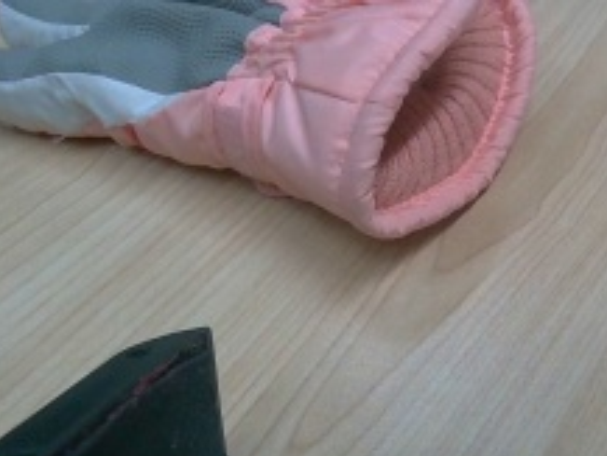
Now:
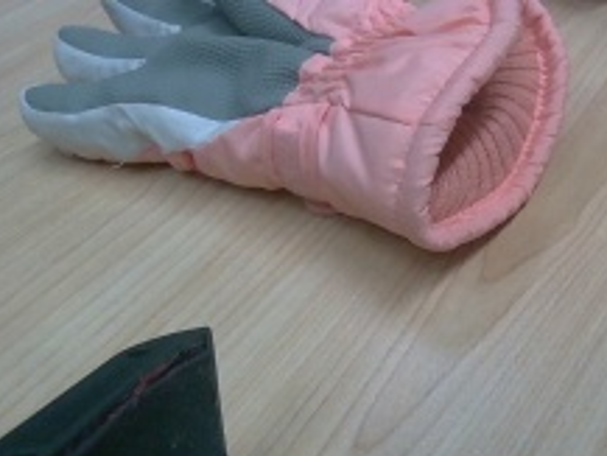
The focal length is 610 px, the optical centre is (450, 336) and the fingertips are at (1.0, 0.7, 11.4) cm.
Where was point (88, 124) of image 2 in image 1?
[25, 94]
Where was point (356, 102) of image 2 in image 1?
[301, 76]
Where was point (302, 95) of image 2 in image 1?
[247, 67]
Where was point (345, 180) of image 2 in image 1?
[288, 161]
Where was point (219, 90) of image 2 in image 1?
[163, 61]
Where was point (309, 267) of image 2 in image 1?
[254, 252]
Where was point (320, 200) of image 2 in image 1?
[266, 181]
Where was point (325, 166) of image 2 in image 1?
[269, 145]
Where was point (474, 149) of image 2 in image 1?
[429, 130]
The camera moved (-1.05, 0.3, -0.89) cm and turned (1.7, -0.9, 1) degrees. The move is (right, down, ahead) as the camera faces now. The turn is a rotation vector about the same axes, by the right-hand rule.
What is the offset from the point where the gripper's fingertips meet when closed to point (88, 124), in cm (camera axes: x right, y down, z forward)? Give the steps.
Same point in image 1: (25, 94)
Lens distortion: small
Without the rotation = (25, 94) rotated by (-1.7, 0.9, -1) degrees = (40, 124)
Disparity in x = 40 − 88 = -48 px
Pixels from centre = 40 − 450 = -410 px
Depth = (focal length × move right − pixels from centre × move ahead) ÷ disparity = (610 × (-1.05) − (-410) × (-0.89)) ÷ (-48) = (-640.5 − 364.9) ÷ (-48) = -1005.4 ÷ (-48) = 20.9 cm
Right of the camera ≈ -12.6 cm
Down from the camera ≈ -7.3 cm
Offset = (right, down, depth) − fingertips = (-12.6, -7.3, 20.9) − (1.0, 0.7, 11.4) = (-13.6, -8.0, 9.5) cm
Between the fingers? no
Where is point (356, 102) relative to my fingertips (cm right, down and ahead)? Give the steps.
Same point in image 1: (301, 76)
Lens distortion: small
Without the rotation = (301, 76) rotated by (-1.7, 0.9, -1) degrees = (309, 101)
Disparity in x = 309 − 356 = -47 px
Pixels from centre = 309 − 450 = -141 px
Depth = (focal length × move right − pixels from centre × move ahead) ÷ disparity = (610 × (-1.05) − (-141) × (-0.89)) ÷ (-47) = (-640.5 − 125.49) ÷ (-47) = -765.99 ÷ (-47) = 16.3 cm
Right of the camera = (x − centre x) × depth ÷ focal length = (356 − 450) × 16.3 ÷ 610 = -2.5 cm
Down from the camera = (y − centre y) × depth ÷ focal length = (102 − 336) × 16.3 ÷ 610 = -6.3 cm
Offset = (right, down, depth) − fingertips = (-2.5, -6.3, 16.3) − (1.0, 0.7, 11.4) = (-3.5, -7.0, 4.9) cm
Between the fingers? no
